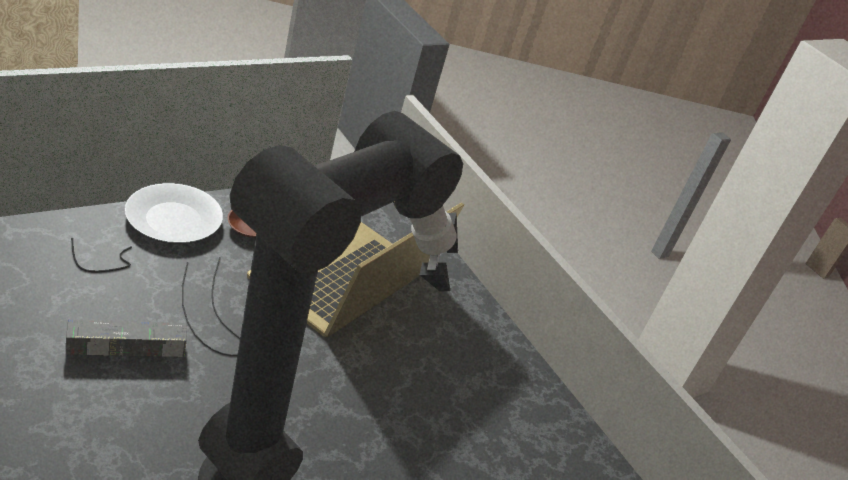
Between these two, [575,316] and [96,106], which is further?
[96,106]

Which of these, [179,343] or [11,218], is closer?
[179,343]

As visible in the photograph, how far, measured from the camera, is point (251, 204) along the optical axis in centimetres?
101.0

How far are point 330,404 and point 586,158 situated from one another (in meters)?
3.067

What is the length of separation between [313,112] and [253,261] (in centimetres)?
128.6

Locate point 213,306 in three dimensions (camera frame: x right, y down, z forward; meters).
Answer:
(-0.382, 0.121, 1.650)

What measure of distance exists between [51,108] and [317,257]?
1.166 meters

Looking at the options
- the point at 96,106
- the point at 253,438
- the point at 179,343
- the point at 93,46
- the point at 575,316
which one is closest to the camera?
the point at 253,438

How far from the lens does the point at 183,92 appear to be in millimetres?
2073

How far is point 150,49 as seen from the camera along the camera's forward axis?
4.167 meters

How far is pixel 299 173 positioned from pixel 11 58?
8.173ft

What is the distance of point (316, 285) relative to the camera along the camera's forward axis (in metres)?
1.748

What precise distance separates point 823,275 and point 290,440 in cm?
339.4

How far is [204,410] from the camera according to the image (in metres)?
1.466

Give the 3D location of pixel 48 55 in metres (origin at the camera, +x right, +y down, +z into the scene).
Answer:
(-1.299, -0.638, 3.146)

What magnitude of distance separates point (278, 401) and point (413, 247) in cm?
55.6

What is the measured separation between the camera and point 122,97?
200.1 cm

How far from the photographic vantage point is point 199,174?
2247mm

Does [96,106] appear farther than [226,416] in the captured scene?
Yes

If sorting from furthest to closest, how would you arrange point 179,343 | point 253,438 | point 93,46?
point 93,46, point 179,343, point 253,438

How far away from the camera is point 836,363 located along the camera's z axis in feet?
11.781

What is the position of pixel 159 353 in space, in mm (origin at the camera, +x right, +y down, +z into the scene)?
(-444, 190, 1526)

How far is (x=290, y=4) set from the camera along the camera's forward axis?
4.880m
